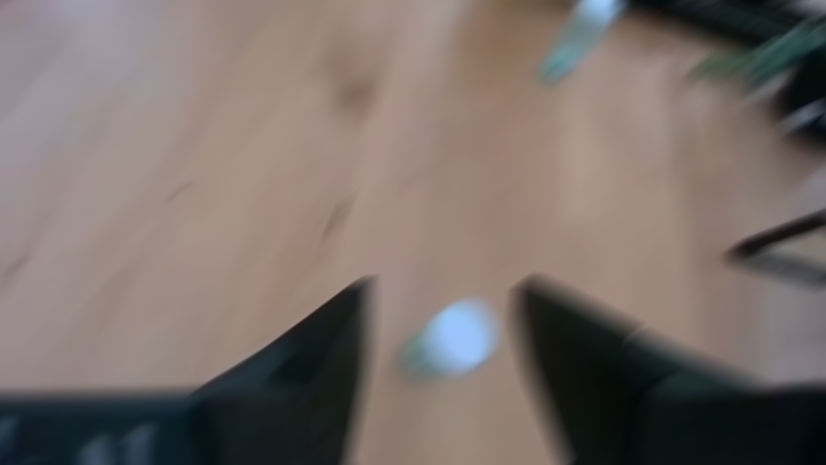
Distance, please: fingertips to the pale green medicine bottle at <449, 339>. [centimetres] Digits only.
6.7
